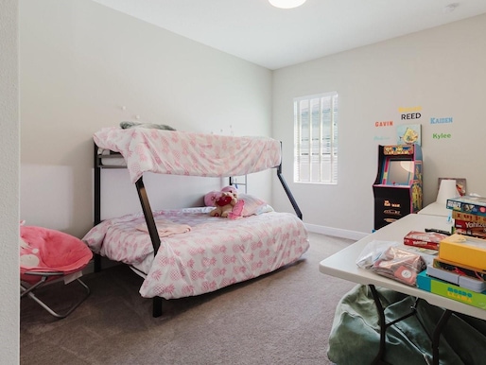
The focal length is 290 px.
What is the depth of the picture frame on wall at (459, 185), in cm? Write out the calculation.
Opposite edges: (437, 185), (467, 186)
Real size ≈ 32.6 cm
Size in the image = √((467 − 437)² + (186 − 185)²) = 30 px
Depth = focal length × real size ÷ size in the image = 290 × 32.6 ÷ 30 = 315.1 cm
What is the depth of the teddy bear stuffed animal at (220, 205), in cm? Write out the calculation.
Opposite edges: (229, 191), (218, 217)
Real size ≈ 31.6 cm
Size in the image = √((229 − 218)² + (217 − 191)²) = 28 px
Depth = focal length × real size ÷ size in the image = 290 × 31.6 ÷ 28 = 327.3 cm
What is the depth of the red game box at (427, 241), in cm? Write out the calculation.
Opposite edges: (403, 241), (446, 236)
Real size ≈ 19.4 cm
Size in the image = √((446 − 403)² + (241 − 236)²) = 43 px
Depth = focal length × real size ÷ size in the image = 290 × 19.4 ÷ 43 = 130.8 cm
